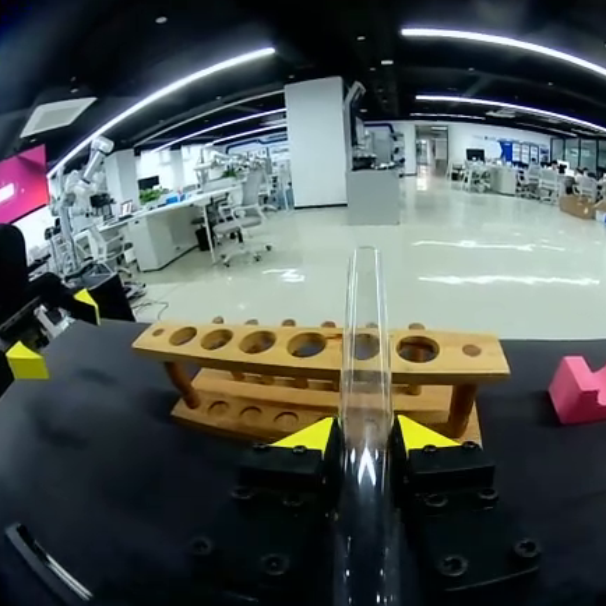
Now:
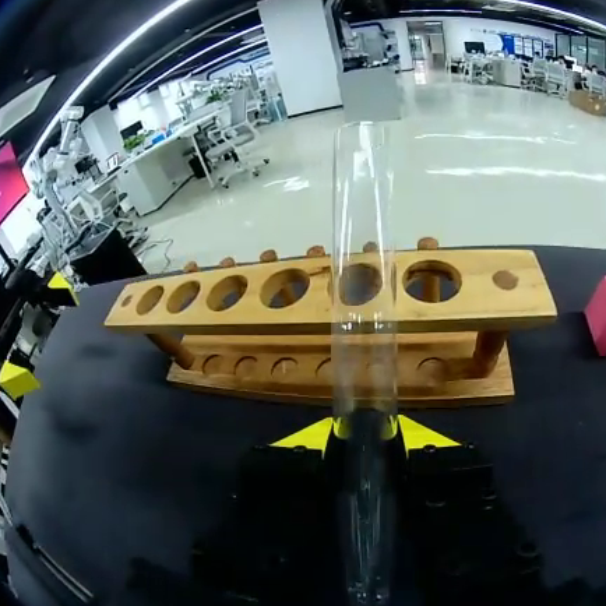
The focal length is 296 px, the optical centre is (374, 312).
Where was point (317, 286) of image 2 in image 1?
[332, 346]
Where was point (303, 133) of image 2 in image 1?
[307, 226]
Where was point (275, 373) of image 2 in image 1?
[277, 423]
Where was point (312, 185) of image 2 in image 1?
[307, 280]
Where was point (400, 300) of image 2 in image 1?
[393, 359]
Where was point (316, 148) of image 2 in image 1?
[317, 244]
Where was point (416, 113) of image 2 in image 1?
[415, 220]
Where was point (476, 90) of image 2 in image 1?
[474, 198]
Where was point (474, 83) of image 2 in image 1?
[471, 191]
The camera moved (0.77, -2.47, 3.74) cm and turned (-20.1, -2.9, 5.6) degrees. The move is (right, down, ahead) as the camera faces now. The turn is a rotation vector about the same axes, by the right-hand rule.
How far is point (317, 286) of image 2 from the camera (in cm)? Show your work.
In image 1: (332, 346)
Lens distortion: small
Corrected for the turn = (332, 346) rotated by (20.1, 2.9, -5.6) degrees = (345, 244)
Shift in y = 244 - 286 = -42 px
Pixels from centre = 244 - 312 = -68 px
Depth = (focal length * move down - pixels from centre * move ahead) / shift = (296 * (-2.47) - (-68) * 3.74) / (-42) = (-731.12 - (-254.32)) / (-42) = -476.8 / (-42) = 11.4 cm
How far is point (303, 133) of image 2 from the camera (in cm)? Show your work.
In image 1: (307, 226)
Lens distortion: too large to triangulate
Depth by eye: about 327.4 cm
